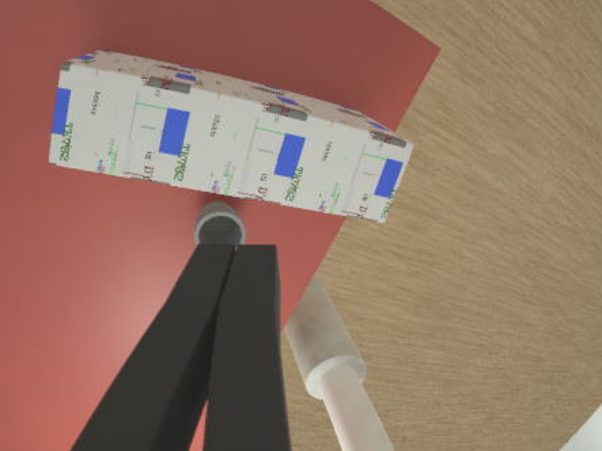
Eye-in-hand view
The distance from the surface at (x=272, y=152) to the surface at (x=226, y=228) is 17 cm.
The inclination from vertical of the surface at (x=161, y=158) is 90°.
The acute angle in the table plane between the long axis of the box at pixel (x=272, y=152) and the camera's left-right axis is 17°.
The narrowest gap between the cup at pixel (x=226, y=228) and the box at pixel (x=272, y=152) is 5 cm.
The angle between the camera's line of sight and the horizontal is 60°.
